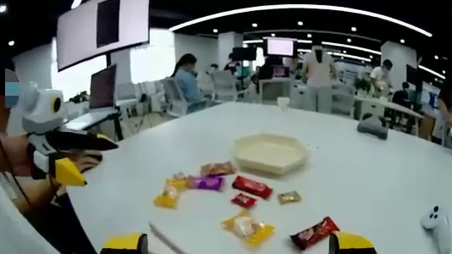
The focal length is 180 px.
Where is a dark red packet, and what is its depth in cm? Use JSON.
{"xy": [244, 184], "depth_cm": 36.8}
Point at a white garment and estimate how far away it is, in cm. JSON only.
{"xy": [318, 73], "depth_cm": 206.6}
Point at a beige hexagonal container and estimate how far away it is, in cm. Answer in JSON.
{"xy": [275, 154], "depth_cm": 50.6}
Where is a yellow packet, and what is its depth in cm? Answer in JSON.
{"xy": [255, 232], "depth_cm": 25.4}
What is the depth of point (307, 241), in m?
0.229
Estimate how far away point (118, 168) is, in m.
0.448
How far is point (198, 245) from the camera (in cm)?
24.1
